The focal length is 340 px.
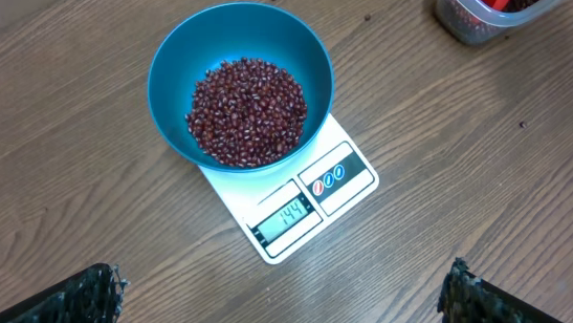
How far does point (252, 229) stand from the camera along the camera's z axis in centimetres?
35.1

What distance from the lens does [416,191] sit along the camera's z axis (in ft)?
1.260

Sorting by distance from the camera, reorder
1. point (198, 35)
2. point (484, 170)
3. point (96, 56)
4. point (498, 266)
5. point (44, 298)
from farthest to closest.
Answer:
point (96, 56) > point (484, 170) > point (498, 266) > point (198, 35) > point (44, 298)

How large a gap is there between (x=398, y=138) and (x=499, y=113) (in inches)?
5.12

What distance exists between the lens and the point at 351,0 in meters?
0.451

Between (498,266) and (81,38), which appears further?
(81,38)

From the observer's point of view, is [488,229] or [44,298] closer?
[44,298]

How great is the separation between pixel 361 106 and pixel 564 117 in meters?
0.246

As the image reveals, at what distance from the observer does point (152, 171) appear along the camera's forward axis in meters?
0.384

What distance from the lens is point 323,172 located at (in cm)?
36.7

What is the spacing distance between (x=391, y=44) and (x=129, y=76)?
330 millimetres

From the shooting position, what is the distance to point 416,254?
36.6cm

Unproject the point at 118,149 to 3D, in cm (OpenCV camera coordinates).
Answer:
(-19.4, -1.4, 39.1)

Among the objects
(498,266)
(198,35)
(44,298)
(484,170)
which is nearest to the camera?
(44,298)

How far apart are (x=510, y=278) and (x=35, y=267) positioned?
1.661 ft

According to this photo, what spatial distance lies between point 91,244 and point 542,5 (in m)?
0.553

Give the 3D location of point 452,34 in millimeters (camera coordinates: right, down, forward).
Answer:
(214, -164, 439)

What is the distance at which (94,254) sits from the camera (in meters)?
0.359

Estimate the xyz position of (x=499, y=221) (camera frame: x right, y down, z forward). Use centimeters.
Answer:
(23.6, 6.7, 37.7)

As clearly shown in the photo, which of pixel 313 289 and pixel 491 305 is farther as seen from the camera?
pixel 313 289

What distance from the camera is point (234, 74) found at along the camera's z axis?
1.191 ft

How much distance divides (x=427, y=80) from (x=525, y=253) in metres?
0.224

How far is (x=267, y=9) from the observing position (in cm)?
32.4
